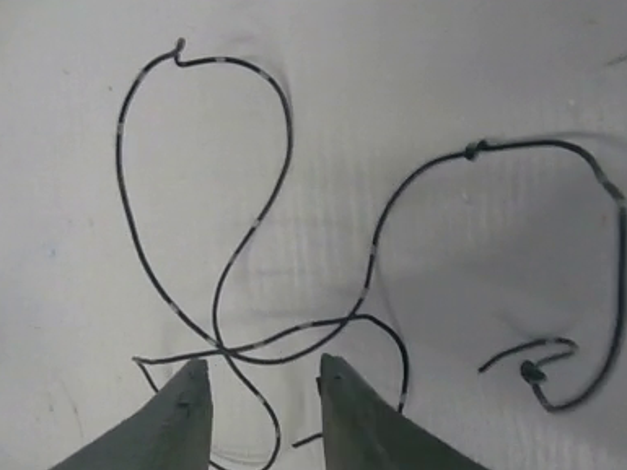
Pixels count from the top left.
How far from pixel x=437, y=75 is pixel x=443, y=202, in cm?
3.1 centimetres
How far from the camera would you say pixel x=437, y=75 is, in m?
0.163 metres
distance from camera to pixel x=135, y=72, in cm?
21.4 centimetres
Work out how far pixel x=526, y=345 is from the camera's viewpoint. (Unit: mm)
157 millimetres
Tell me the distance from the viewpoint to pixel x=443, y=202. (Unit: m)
0.165 metres
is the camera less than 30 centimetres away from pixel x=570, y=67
Yep
